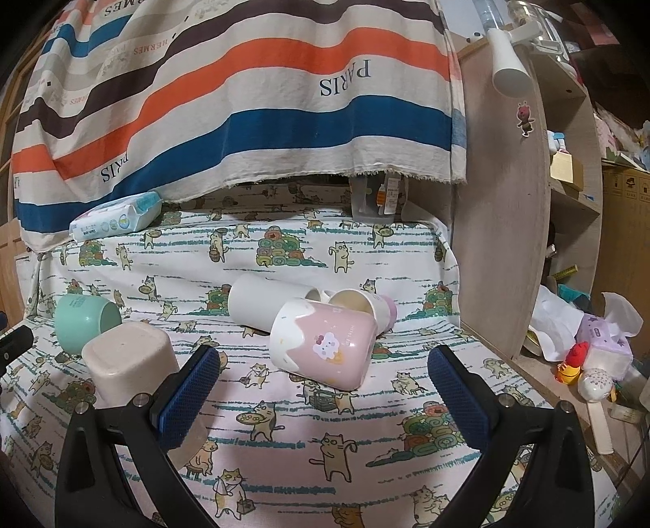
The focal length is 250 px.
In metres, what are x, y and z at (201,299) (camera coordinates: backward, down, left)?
(-0.398, 0.044, 0.218)

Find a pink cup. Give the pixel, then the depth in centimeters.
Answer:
[325,343], 21.8 centimeters

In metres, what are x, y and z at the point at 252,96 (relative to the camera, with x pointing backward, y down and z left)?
(-0.289, -0.261, 0.108)

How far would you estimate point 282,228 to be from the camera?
382 mm

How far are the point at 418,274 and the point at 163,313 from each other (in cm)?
47.4

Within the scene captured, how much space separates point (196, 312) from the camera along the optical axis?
0.40 m

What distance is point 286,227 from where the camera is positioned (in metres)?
0.38

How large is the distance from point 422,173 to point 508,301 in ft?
0.73

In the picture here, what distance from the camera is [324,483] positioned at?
135 mm

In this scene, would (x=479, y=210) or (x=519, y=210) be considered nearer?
(x=519, y=210)

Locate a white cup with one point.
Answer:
[266,305]

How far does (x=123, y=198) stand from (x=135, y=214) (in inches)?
4.61

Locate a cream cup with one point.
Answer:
(361, 306)

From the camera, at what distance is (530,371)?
231mm

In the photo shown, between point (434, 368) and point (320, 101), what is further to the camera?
point (320, 101)

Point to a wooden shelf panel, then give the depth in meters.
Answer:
(499, 223), 0.291 meters

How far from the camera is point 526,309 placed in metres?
0.25

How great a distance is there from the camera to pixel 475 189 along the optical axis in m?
0.33

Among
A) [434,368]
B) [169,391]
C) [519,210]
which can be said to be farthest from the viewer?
[519,210]

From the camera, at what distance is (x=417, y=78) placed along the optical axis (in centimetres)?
27.8

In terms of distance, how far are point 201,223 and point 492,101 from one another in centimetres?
54.2
